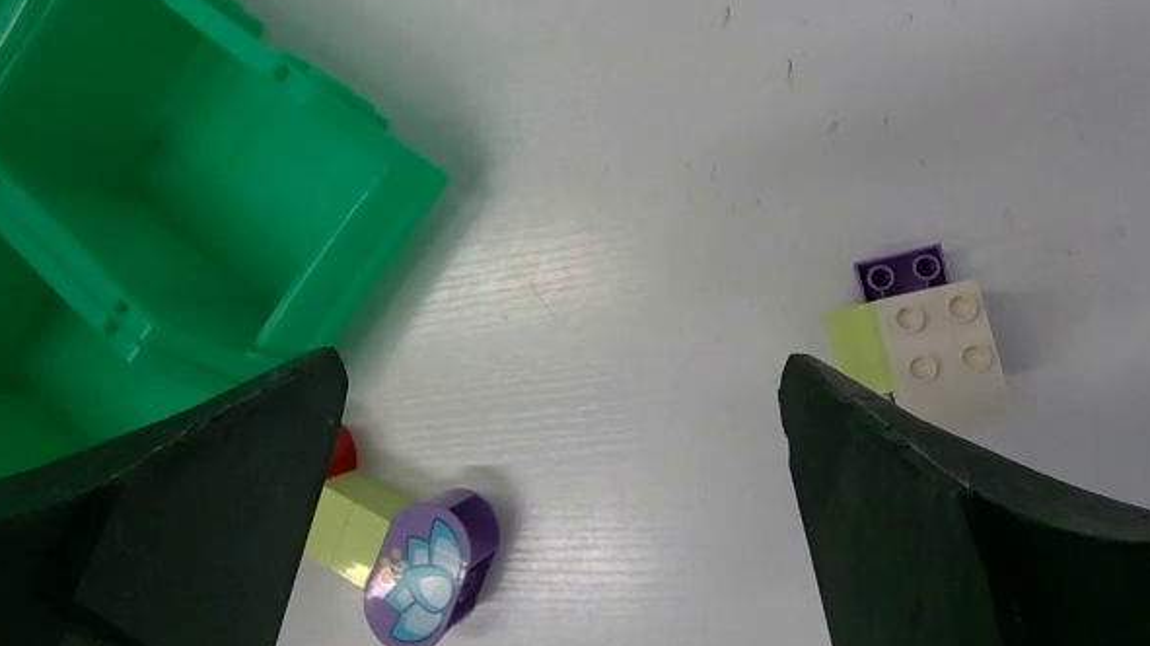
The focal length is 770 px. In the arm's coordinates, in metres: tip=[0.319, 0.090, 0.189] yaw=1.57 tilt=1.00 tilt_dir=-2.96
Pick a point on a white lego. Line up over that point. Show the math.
White lego: pixel (934, 329)
Spot straight below the gripper: (698, 362)
Offset right in the picture ≈ 0.085 m
Offset up in the picture ≈ 0.011 m
Picture right, in the arm's axes = (cos(yaw), sin(yaw)) = (cos(1.57), sin(1.57)) = (0.001, 1.000)
Picture up, in the arm's axes = (-sin(yaw), cos(yaw)) = (-1.000, 0.001)
Move = offset right × picture right + offset up × picture up = 0.085 × (0.001, 1.000) + 0.011 × (-1.000, 0.001) = (-0.011, 0.085) m
Goal = tip + move = (0.319, 0.090) + (-0.011, 0.085) = (0.308, 0.175) m
Distance to move = √((-0.011)² + 0.085²) = 0.086 m
Already lined up (within 0.02 m)? 0.086 ≥ 0.02, so no
